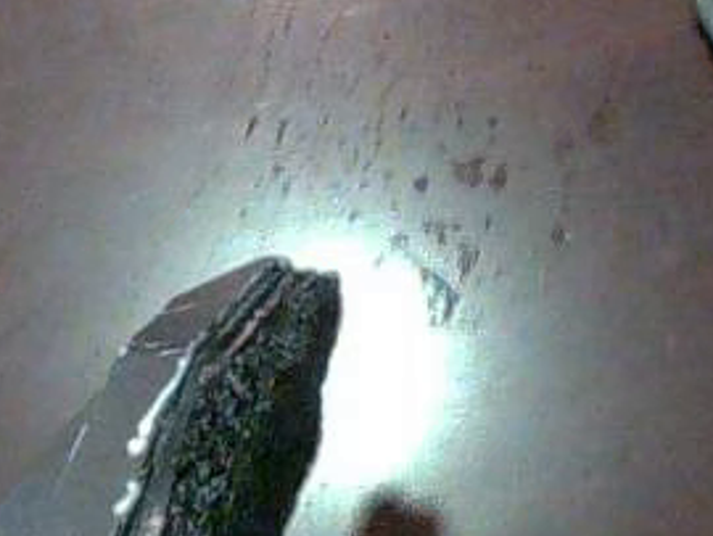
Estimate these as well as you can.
The scene depth at the point at x=452, y=429 is 142 mm.
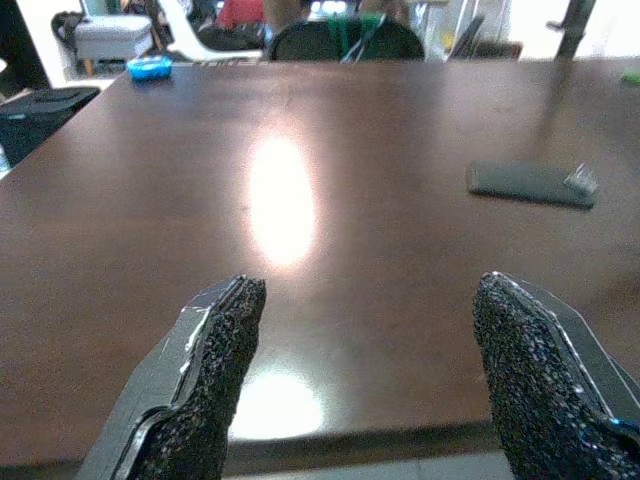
The scene depth at the tag located at x=529, y=185 is 375 mm.
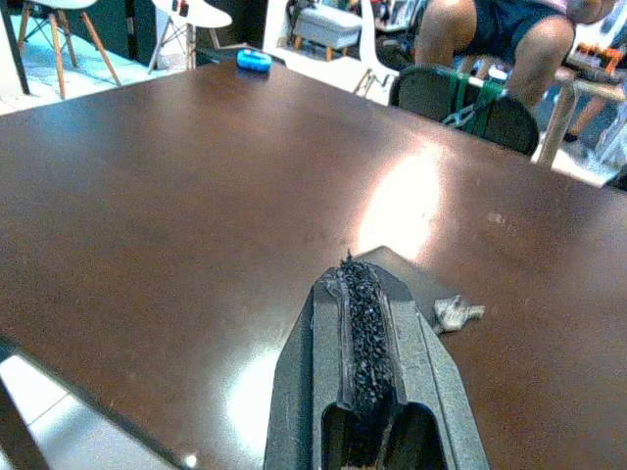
The scene depth at the keys located at x=457, y=311 is 357 mm.
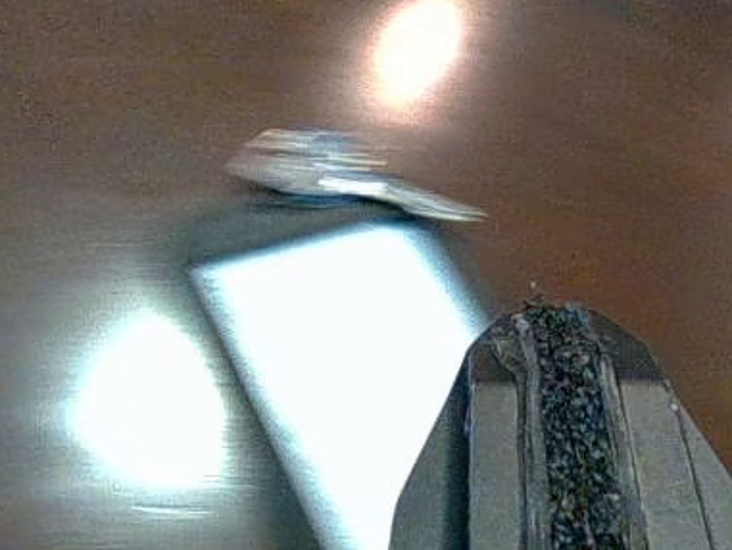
The scene depth at the small silver keys located at x=341, y=164 is 205 mm.
